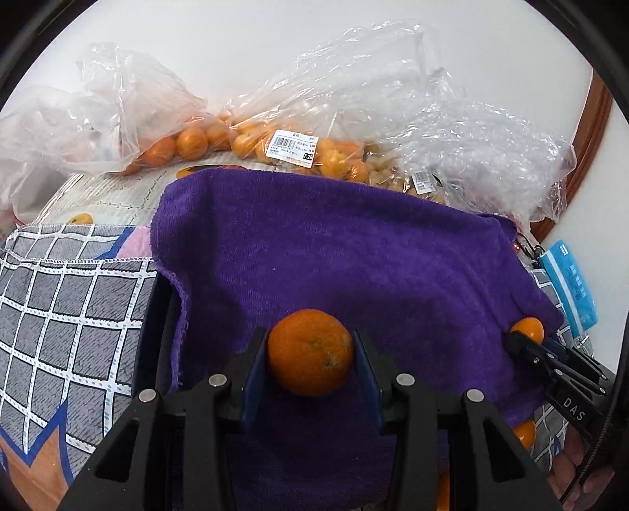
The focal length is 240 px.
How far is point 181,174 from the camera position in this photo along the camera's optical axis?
214 millimetres

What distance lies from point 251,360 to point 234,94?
0.329m

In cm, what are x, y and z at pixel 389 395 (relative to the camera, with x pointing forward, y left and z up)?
(6.9, -2.6, -4.0)

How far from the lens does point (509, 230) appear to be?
0.246m

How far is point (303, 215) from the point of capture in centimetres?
18.8

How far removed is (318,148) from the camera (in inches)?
9.43

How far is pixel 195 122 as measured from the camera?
231 mm

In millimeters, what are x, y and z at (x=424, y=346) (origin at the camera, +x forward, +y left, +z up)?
(145, -77, -49)

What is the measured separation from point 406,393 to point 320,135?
266 mm

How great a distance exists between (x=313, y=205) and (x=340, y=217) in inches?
1.00

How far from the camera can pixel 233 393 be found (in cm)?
6.9

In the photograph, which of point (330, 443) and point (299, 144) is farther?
point (299, 144)

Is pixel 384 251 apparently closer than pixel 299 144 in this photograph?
Yes

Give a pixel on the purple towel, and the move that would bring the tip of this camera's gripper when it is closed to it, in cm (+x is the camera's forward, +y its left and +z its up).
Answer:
[354,256], offset (5.3, -3.4, 4.8)

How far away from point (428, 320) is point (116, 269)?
22.9cm

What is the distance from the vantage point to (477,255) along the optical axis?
0.722 feet

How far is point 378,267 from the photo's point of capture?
18.2 cm

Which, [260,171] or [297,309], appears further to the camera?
[260,171]
